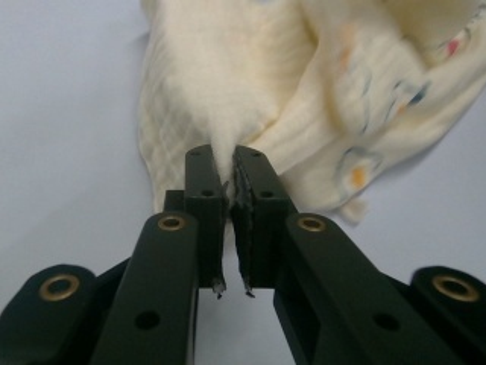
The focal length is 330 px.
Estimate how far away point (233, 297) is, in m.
0.129
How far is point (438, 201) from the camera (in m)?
0.167
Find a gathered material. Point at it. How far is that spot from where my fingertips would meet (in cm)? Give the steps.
Where the fingertips would meet: pixel (215, 168), depth ≈ 10.8 cm
Gathered material: pixel (236, 114), depth ≈ 12.2 cm
Ahead = object depth - fingertip depth = 12.2 - 10.8 = 1.4 cm
Right of the fingertips ≈ 0.8 cm
Down from the fingertips ≈ -2.0 cm
Straight-line distance = sqrt(ahead^2 + right^2 + down^2) = sqrt(1.4^2 + 0.8^2 + (-2.0)^2) = 2.6 cm
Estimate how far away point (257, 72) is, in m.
0.152
